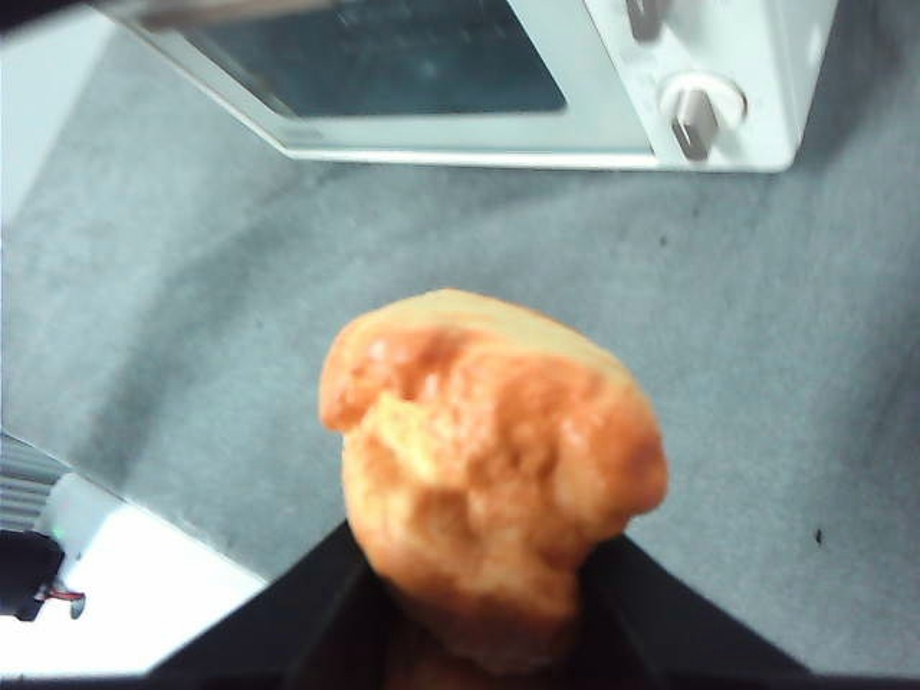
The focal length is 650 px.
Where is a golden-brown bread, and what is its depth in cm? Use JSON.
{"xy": [489, 466], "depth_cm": 7.8}
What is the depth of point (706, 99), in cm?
26.9
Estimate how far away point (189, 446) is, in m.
0.49
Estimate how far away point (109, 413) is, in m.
0.55
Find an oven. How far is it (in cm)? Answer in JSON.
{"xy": [433, 74], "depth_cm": 33.7}
